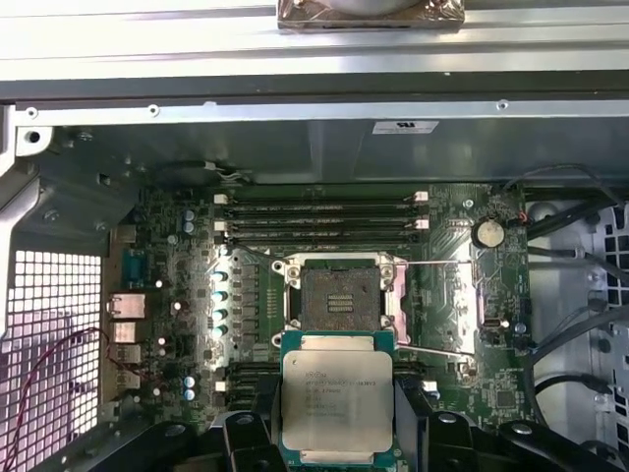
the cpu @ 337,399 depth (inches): 6
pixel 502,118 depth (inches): 6
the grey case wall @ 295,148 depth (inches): 9
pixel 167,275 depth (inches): 12
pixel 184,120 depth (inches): 6
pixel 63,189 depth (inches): 7
